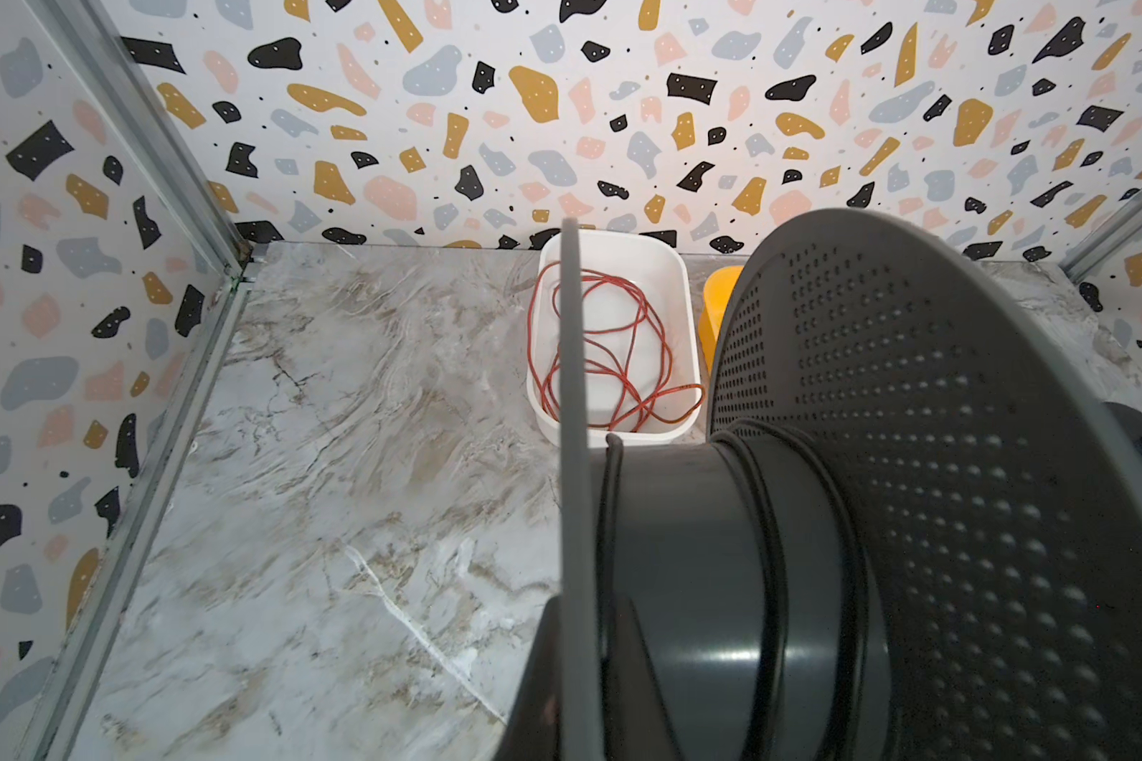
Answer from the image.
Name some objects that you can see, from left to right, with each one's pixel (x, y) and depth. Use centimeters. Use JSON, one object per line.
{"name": "red cable", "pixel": [631, 403], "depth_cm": 50.9}
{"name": "white plastic bin", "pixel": [656, 267], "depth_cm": 57.0}

